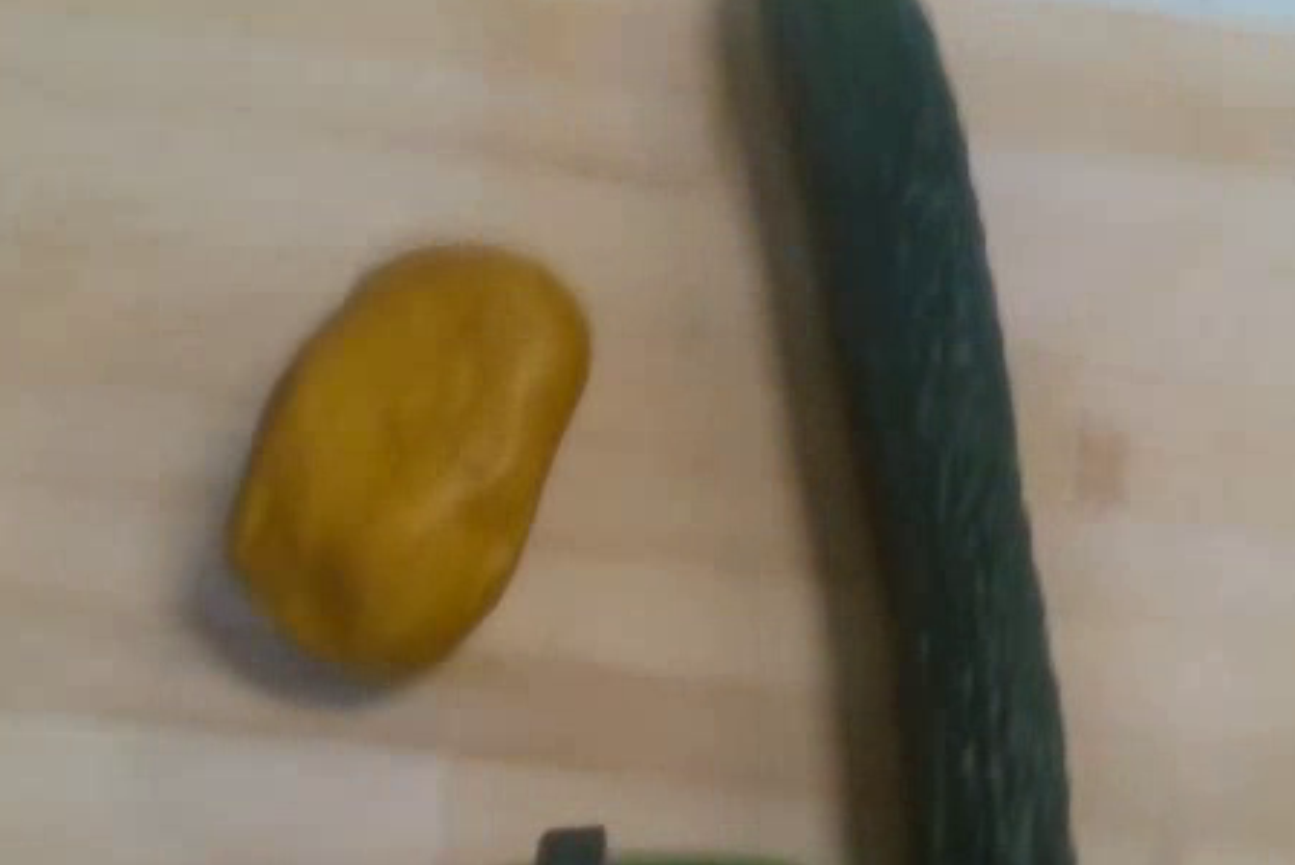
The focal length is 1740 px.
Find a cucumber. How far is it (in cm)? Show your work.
Position in the image: (862, 91)
Edge pixels: (873, 519), (1022, 495)
Size in pixels = √((1022 - 873)² + (519 - 495)²) = 151 px
True size ≈ 3.2 cm
Distance from the camera = focal length × true size / size in pixels = 1740 × 3.2 / 151 = 36.9 cm
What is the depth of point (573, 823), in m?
0.369
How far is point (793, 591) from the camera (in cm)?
38.4
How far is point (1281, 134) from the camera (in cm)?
43.9
